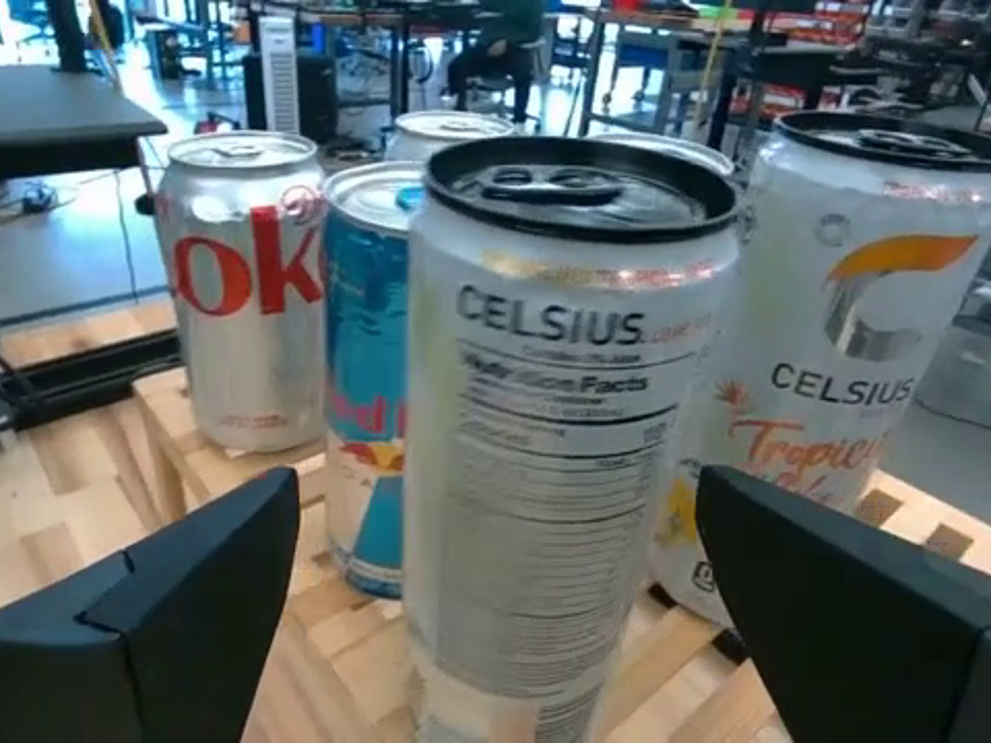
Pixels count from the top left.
1. State the gripper-frame displacement from the fingertips to the white can at (861, 351). Measure in cm. Number only. Count left and up and forward as positive.
[-9.3, 0.3, 6.1]
2. Lateral offset, tool tip to the tall silver can at (572, 415)? Measure in cm. Number only. Positive means left.
-1.1
3. What's the forward offset of the blue can at (376, 382) from the fingertips along the tool axis? Measure in cm. Number only.
7.3
4. From the fingertips, how far forward (along the gripper axis) is the tall silver can at (572, 415)? Measure in cm. Number only.
0.6
5. how far from the red-and-silver can at (246, 292) are the gripper tips right now
Measure in cm. Number only.
16.7
